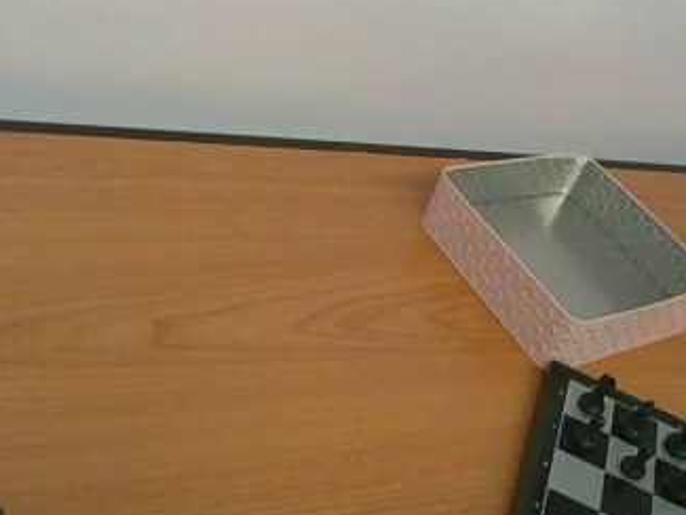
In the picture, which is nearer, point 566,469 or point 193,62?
point 566,469

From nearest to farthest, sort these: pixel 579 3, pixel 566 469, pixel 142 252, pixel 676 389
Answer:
pixel 566 469 < pixel 142 252 < pixel 676 389 < pixel 579 3

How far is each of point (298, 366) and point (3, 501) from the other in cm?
18.0

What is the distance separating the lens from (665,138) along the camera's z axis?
872 mm

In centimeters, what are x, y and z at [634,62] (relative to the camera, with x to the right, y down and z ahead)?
(28.2, -18.9, 78.2)

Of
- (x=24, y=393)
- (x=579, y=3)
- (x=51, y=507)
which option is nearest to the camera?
(x=51, y=507)

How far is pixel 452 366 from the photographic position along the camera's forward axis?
0.541 meters

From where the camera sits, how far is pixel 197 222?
58.2 centimetres

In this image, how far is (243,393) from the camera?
47.8 centimetres

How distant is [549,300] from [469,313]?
0.066 metres

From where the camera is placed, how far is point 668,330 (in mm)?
620

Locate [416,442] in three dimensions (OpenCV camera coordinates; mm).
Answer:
(44, 109, 485)

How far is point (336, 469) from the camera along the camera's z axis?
455 millimetres

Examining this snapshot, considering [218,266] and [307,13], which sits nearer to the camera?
[218,266]

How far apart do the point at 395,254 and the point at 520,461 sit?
0.187 m

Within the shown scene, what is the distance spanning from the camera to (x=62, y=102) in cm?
64.0

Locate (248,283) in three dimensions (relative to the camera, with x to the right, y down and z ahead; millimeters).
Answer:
(-62, 17, 549)

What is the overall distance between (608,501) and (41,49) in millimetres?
491

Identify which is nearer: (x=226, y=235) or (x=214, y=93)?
(x=226, y=235)

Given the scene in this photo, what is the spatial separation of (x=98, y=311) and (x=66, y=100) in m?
0.218

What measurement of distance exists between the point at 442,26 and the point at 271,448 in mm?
400

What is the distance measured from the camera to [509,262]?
571 millimetres

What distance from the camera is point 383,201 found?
663mm
